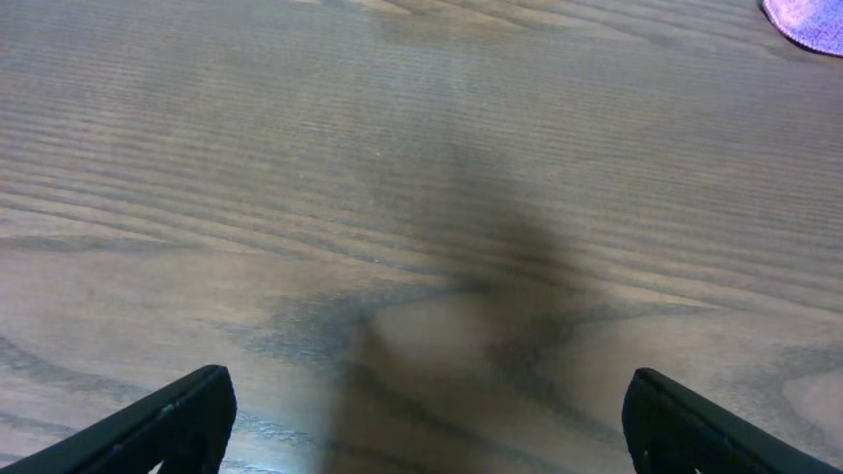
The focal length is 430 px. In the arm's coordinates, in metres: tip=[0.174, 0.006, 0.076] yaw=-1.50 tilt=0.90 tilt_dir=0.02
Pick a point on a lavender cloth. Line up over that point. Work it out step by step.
Lavender cloth: pixel (818, 25)
Where the gripper would land: (409, 413)
Gap right in the picture ~ 0.274 m
Gap up in the picture ~ 0.247 m
Picture right, in the arm's axes = (cos(yaw), sin(yaw)) = (cos(-1.50), sin(-1.50)) = (0.071, -0.997)
Picture up, in the arm's axes = (-sin(yaw), cos(yaw)) = (0.997, 0.071)
Move = gap right * picture right + gap up * picture up = 0.274 * (0.071, -0.997) + 0.247 * (0.997, 0.071) = (0.266, -0.256) m
New position = tip + move = (0.174, 0.006) + (0.266, -0.256) = (0.440, -0.250) m
Distance to move = sqrt(0.266**2 + (-0.256)**2) = 0.369 m
Already lined up (within 0.02 m)? 0.369 >= 0.02, so no
